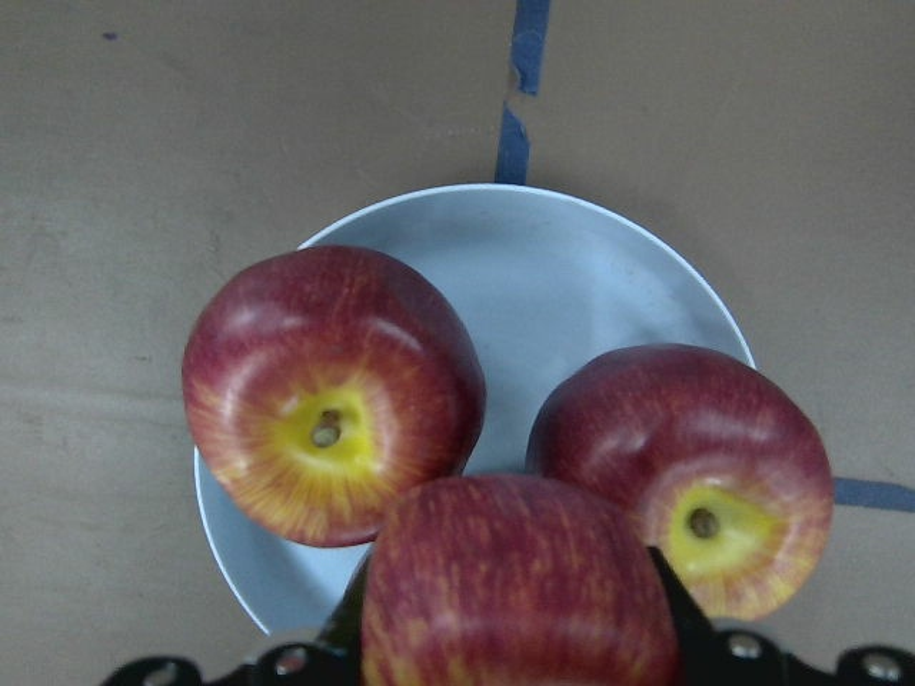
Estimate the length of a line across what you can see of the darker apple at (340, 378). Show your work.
Physical span: about 7.1 cm
Opposite edges: (215, 476), (444, 298)
Apparent span = sqrt((444 - 215)^2 + (476 - 298)^2) = 290 px
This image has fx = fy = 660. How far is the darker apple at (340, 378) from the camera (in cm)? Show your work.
Distance = focal length * physical span / apparent span = 660 * 7.1 / 290 = 16.2 cm
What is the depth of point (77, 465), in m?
0.231
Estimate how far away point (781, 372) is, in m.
0.226
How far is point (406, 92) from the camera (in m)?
0.204
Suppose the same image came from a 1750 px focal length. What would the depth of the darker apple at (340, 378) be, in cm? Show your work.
Distance = focal length * physical span / apparent span = 1750 * 7.1 / 290 = 42.8 cm
